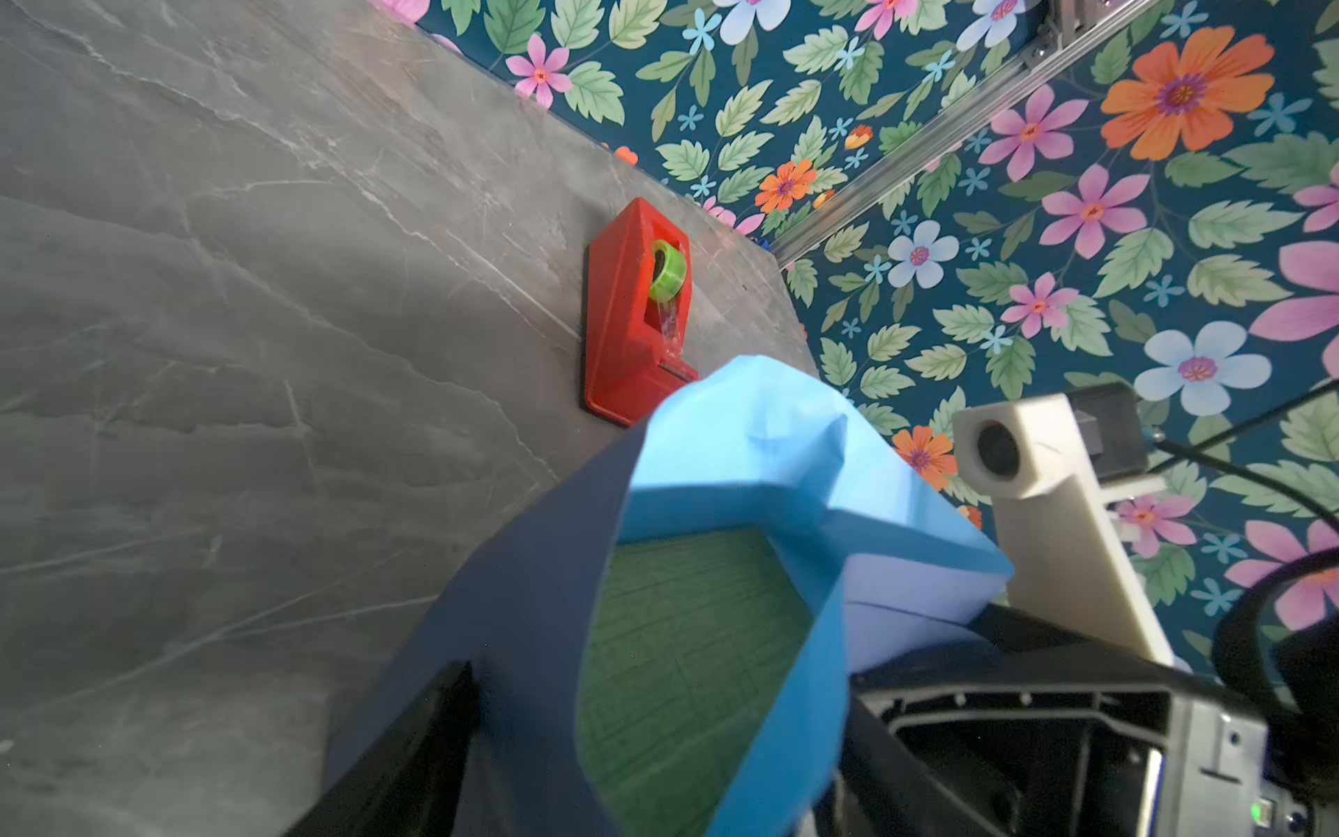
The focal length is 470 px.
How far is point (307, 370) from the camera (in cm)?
21.5
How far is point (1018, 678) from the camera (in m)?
0.123
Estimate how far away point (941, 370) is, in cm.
64.1
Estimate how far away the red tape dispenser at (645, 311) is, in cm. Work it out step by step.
Physical size ≈ 7.6 cm
Edge pixels: (587, 310), (688, 313)
Apparent size = √((688 - 587)² + (313 - 310)²) = 101 px
Depth = focal length × physical size / apparent size = 470 × 7.6 / 101 = 35.4 cm
